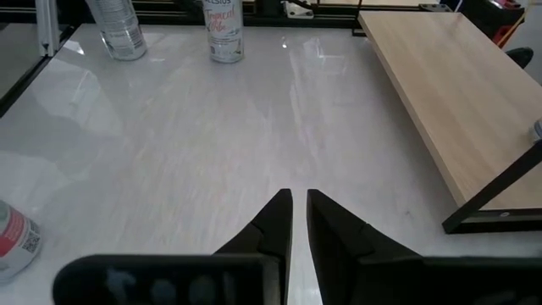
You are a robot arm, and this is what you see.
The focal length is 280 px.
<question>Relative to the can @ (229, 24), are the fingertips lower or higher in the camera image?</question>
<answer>lower</answer>
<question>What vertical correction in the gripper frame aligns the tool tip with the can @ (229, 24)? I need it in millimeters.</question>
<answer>up: 92</answer>
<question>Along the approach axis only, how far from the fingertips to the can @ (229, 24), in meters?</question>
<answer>0.341</answer>
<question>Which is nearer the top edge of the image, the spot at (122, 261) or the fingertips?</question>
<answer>the fingertips</answer>
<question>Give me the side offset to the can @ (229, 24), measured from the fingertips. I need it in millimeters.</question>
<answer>left: 78</answer>
